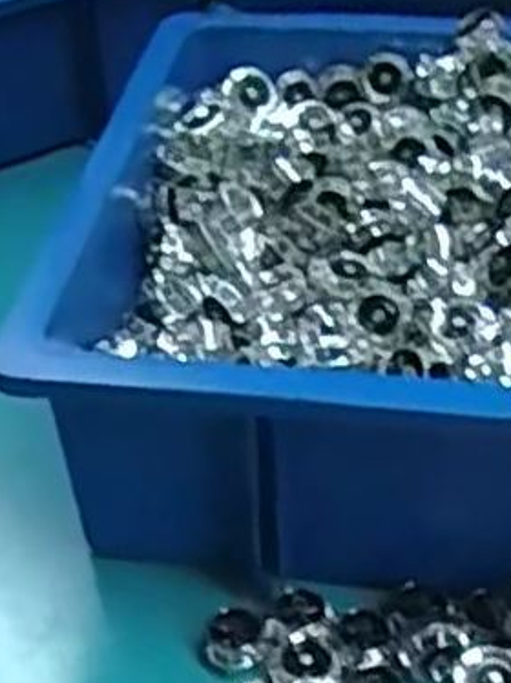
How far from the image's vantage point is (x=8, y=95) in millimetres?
749

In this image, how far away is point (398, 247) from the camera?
550 mm

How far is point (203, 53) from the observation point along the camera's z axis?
0.641 m

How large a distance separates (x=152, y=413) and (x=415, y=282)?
0.555 feet

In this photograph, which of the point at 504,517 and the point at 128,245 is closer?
the point at 504,517

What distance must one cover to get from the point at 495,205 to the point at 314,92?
16.0cm

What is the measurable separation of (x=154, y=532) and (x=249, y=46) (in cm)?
29.8

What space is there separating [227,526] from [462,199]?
0.193m

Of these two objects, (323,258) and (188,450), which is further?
(323,258)

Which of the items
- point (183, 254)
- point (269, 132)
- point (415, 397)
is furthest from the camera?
point (269, 132)

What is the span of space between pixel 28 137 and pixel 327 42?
21.2 centimetres

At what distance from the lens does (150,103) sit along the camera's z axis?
0.613 m

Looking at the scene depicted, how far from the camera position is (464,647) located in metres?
0.436

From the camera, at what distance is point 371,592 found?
46.9 cm

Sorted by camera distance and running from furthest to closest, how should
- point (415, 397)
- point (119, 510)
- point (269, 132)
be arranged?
point (269, 132) > point (119, 510) > point (415, 397)

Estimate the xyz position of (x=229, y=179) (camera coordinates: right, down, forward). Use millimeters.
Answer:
(-13, -79, 591)

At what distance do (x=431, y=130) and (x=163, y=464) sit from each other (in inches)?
9.91

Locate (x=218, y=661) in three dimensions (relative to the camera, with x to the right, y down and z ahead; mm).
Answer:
(-14, 118, 439)

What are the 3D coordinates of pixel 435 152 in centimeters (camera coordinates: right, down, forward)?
(8.7, -9.2, 59.1)

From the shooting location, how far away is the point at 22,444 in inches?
22.39

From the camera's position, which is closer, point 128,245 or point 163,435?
point 163,435

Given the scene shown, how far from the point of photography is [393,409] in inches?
15.71

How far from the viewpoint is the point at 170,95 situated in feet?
2.058
